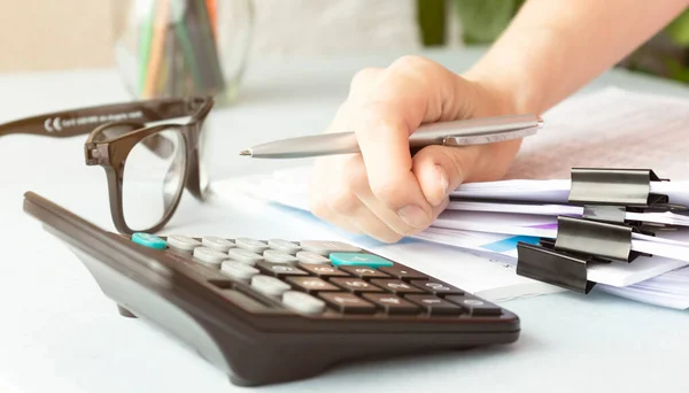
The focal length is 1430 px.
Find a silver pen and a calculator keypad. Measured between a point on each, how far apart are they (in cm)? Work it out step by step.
Silver pen: at (416, 140), depth ≈ 59.5 cm
Calculator keypad: at (324, 279), depth ≈ 49.3 cm
Gap across the image ≈ 6.4 cm
Depth gap = 59.5 - 49.3 = 10.2 cm
Straight-line distance = √(gap across the image² + depth gap²) = √(6.4² + 10.2²) = 12.0 cm
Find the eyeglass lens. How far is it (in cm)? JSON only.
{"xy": [153, 178], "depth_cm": 66.1}
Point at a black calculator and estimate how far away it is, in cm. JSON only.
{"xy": [276, 299], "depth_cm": 46.5}
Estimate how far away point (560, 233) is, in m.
0.544
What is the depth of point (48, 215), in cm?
49.2
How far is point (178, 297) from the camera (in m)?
0.443
